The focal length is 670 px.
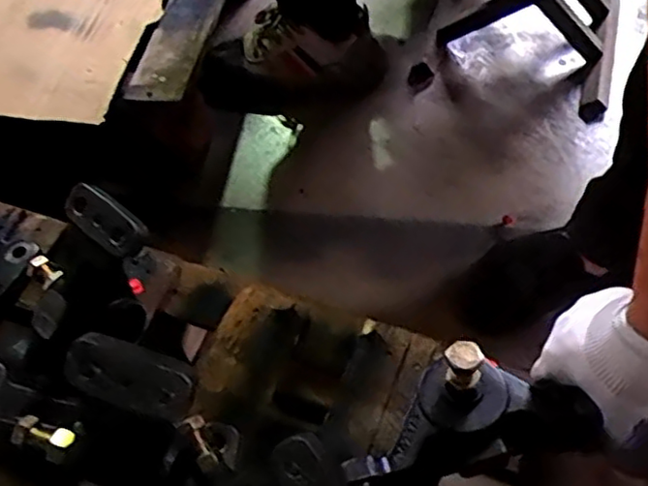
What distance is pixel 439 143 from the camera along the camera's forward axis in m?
0.925

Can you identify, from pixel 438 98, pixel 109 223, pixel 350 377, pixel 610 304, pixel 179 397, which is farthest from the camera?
pixel 438 98

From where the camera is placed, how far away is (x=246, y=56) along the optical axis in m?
0.970

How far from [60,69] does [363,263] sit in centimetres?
45.2

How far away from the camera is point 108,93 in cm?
79.9

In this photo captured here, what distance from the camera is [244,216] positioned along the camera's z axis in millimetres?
854

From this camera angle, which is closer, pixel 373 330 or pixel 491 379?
pixel 491 379

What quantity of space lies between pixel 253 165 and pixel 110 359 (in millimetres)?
531

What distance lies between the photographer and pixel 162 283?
0.680m

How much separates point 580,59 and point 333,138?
403 millimetres

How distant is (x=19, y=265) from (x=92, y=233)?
6.31 inches

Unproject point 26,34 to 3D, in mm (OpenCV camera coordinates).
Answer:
(-386, -271, 866)

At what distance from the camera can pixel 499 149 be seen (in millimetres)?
907

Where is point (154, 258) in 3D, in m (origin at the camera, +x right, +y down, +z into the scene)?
(-0.174, 0.016, 0.682)

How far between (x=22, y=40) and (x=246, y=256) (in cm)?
40.3

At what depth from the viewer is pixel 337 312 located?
0.668 meters

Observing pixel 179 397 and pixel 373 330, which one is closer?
pixel 179 397

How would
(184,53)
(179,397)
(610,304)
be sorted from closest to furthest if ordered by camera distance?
(179,397) → (610,304) → (184,53)

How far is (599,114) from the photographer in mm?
935

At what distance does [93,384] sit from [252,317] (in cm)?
25.1

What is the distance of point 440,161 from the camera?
0.913 meters

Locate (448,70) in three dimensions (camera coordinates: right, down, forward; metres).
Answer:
(0.187, -0.259, 0.996)

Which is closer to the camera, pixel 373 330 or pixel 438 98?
pixel 373 330
